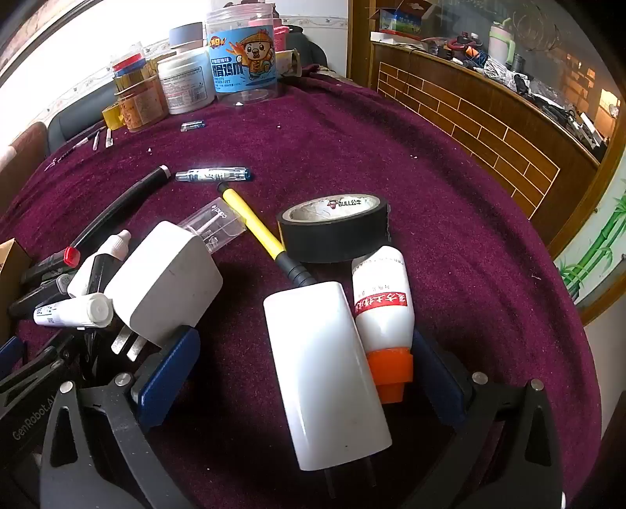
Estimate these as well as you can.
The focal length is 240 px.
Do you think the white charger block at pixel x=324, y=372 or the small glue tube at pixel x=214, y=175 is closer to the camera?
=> The white charger block is closest.
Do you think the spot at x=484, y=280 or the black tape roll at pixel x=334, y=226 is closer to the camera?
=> The black tape roll at pixel x=334, y=226 is closest.
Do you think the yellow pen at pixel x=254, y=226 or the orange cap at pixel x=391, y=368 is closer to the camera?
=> The orange cap is closest.
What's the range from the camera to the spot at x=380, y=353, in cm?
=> Depth: 8 cm.
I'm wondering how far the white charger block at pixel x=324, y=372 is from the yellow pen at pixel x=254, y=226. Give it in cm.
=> Around 10 cm.
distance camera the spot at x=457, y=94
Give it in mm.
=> Somewhere near 538 mm.
